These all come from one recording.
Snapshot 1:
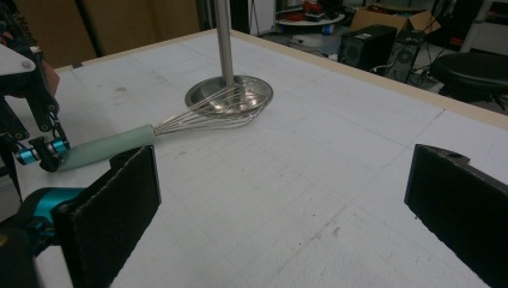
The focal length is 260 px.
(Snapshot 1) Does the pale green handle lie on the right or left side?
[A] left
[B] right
[A] left
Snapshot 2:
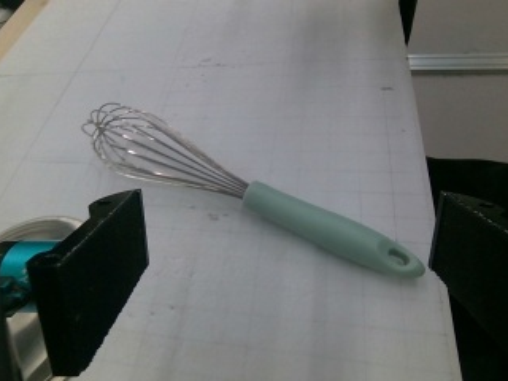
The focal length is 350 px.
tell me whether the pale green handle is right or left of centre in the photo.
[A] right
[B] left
[A] right
